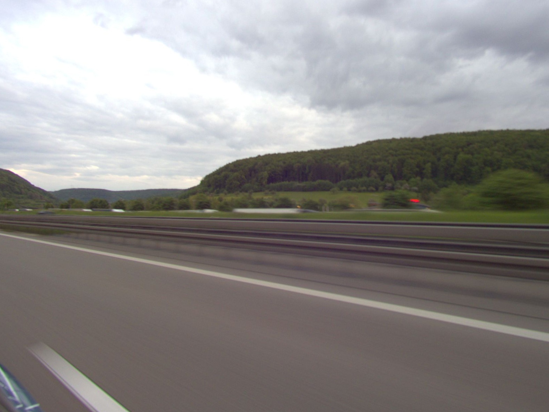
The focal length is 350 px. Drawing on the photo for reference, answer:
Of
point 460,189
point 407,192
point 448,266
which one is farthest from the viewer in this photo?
point 407,192

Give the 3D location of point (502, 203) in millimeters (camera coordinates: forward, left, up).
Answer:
(44435, -29464, 318)

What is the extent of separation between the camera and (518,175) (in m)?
44.4

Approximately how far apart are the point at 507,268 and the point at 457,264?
701 mm

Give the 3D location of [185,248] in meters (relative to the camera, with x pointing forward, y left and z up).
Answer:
(12.75, 3.28, -1.51)

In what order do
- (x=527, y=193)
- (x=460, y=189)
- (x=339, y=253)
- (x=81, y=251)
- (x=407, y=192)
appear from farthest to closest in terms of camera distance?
(x=407, y=192) > (x=460, y=189) > (x=527, y=193) > (x=81, y=251) > (x=339, y=253)

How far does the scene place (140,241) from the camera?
50.8 ft

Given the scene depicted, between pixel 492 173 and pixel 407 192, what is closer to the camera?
pixel 492 173

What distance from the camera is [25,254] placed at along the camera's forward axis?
11.5 metres

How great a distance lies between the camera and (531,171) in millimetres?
44626

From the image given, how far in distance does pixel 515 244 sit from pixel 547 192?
4510cm

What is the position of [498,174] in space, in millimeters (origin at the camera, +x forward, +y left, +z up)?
(48462, -31627, 4361)

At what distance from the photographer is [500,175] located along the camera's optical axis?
152 ft

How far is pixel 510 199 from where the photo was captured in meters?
43.2

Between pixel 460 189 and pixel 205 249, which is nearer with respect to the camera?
pixel 205 249

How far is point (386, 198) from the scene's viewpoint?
76120 millimetres

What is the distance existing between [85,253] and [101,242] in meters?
4.01

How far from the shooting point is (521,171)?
146 feet

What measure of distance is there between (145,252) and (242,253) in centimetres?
329

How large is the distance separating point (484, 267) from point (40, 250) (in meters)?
13.8

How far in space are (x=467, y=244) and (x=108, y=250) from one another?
37.7ft

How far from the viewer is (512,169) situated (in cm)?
4538

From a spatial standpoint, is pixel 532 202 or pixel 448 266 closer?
pixel 448 266
